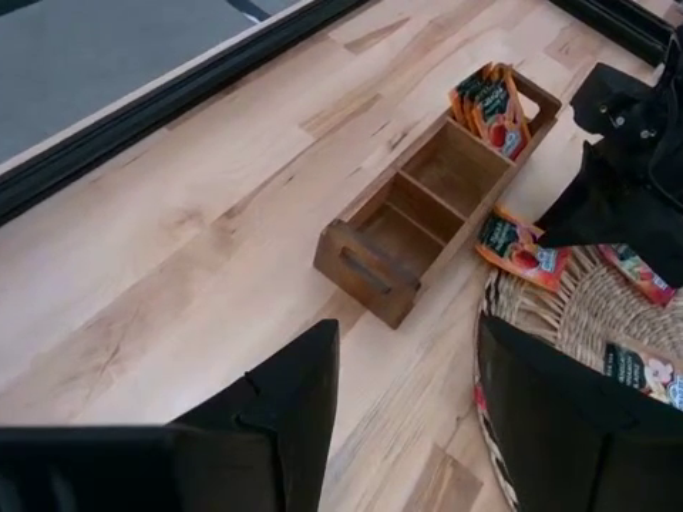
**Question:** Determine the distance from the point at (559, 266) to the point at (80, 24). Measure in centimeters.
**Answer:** 183.9 cm

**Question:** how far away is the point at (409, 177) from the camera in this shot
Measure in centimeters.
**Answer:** 34.1 cm

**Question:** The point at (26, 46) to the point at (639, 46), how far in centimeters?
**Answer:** 174.8 cm

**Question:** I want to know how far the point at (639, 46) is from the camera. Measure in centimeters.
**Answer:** 56.6 cm

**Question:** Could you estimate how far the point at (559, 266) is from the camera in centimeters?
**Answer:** 37.2 cm

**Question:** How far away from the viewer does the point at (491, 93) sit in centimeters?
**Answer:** 37.1 cm

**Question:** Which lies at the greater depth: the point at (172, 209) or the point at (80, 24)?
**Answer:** the point at (80, 24)

